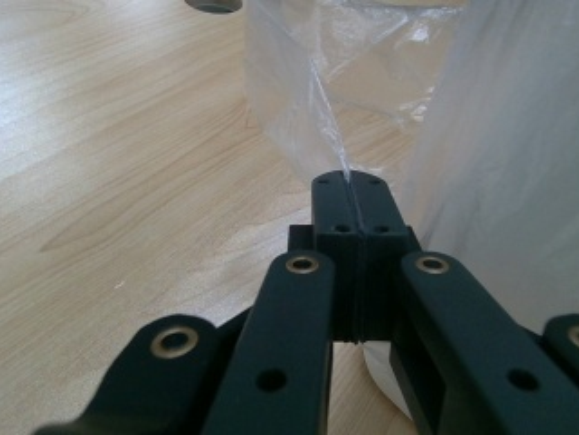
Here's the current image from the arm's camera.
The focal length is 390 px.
### Taking depth into account, what's the distance between pixel (105,173) and pixel (147,187)? A rough figure will do.
Roughly 0.02 metres.

### At what distance from the camera does pixel (78,24) appear? A rough figure will do.
It's 0.29 metres away.

### Can you measure pixel (2,321) to pixel (75,62)? A rough figure will do.
Straight line: 0.18 metres.

